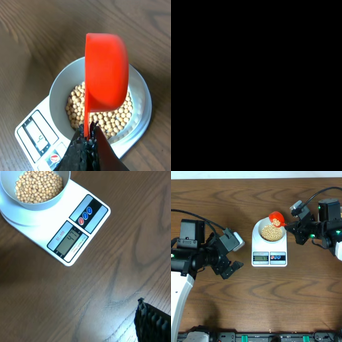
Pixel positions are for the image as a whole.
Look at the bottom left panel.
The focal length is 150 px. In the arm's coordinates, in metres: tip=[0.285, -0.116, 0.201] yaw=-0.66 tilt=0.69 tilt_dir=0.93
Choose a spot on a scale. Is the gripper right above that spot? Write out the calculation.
Scale: pixel (78, 231)
Going straight down, the gripper lands at: (65, 298)
Offset right in the image ≈ 0.025 m
Offset up in the image ≈ 0.129 m
Image right, in the arm's axes = (cos(yaw), sin(yaw)) = (cos(-0.66), sin(-0.66)) = (0.790, -0.613)
Image up, in the arm's axes = (-sin(yaw), cos(yaw)) = (0.613, 0.790)
Move = offset right · image right + offset up · image up = 0.025 · (0.790, -0.613) + 0.129 · (0.613, 0.790) = (0.099, 0.087) m
Goal = tip + move = (0.285, -0.116) + (0.099, 0.087) = (0.384, -0.029) m
Length of the move = √(0.099² + 0.087²) = 0.132 m
Lined up (within 0.02 m)? 0.132 ≥ 0.02, so no
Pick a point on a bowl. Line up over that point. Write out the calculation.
Bowl: pixel (8, 186)
Going straight down, the gripper lands at: (65, 298)
Offset right in the image ≈ -0.101 m
Offset up in the image ≈ 0.191 m
Image right, in the arm's axes = (cos(yaw), sin(yaw)) = (cos(-0.66), sin(-0.66)) = (0.790, -0.613)
Image up, in the arm's axes = (-sin(yaw), cos(yaw)) = (0.613, 0.790)
Move = offset right · image right + offset up · image up = -0.101 · (0.790, -0.613) + 0.191 · (0.613, 0.790) = (0.037, 0.213) m
Goal = tip + move = (0.285, -0.116) + (0.037, 0.213) = (0.322, 0.097) m
Length of the move = √(0.037² + 0.213²) = 0.216 m
Already lined up (within 0.02 m)? 0.216 ≥ 0.02, so no
